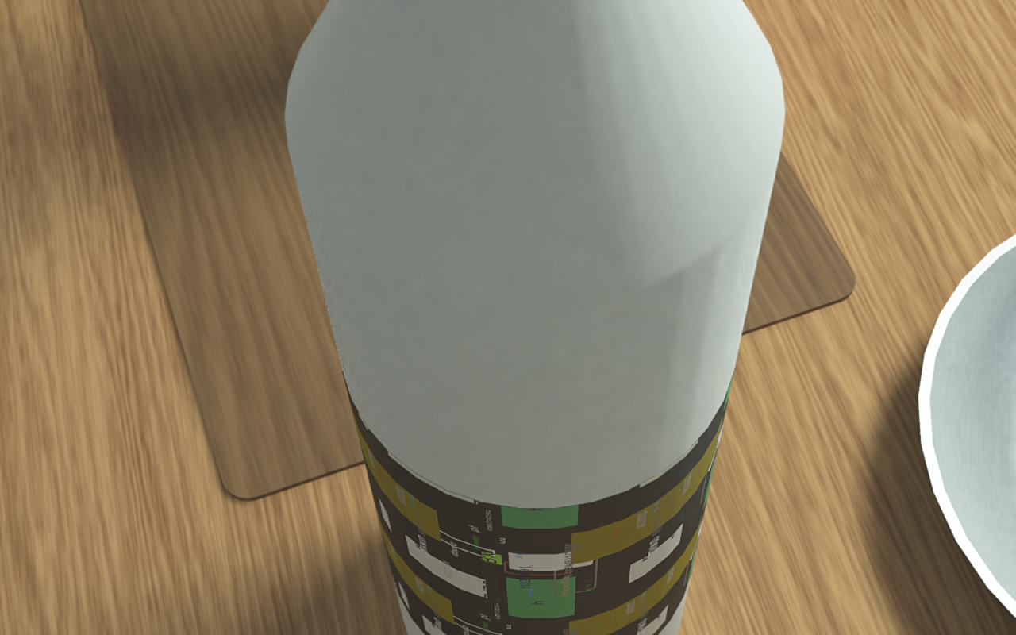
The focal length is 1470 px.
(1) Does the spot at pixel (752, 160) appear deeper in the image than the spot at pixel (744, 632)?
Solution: nope
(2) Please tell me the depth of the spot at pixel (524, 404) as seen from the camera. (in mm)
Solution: 264
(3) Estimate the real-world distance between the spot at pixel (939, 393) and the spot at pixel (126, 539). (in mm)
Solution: 260
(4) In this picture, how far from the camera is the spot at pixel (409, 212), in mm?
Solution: 234
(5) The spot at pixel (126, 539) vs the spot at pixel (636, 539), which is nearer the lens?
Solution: spot at pixel (636, 539)
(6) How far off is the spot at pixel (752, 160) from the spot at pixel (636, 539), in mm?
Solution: 115
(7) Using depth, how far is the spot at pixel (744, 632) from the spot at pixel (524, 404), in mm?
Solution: 212
